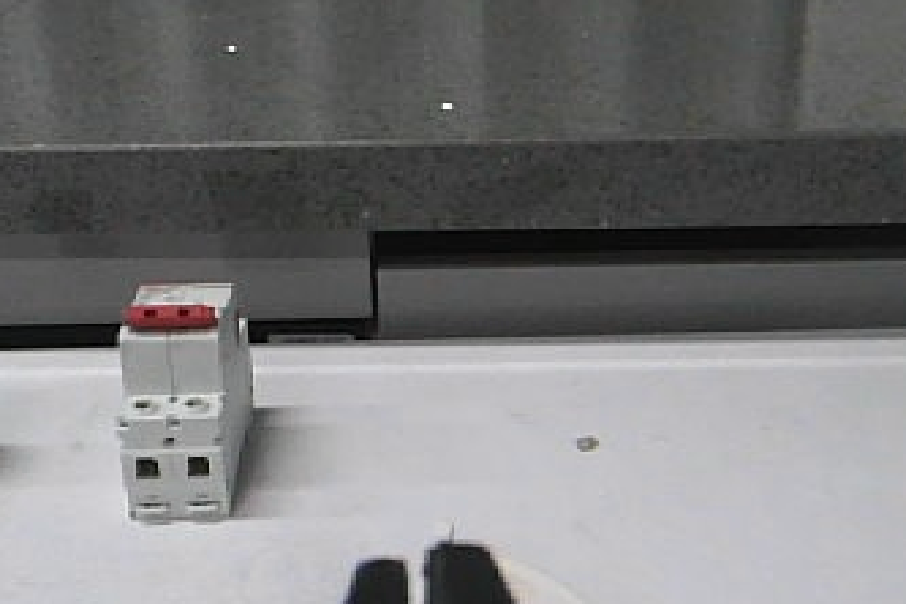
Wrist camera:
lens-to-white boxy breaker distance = 46.0 centimetres
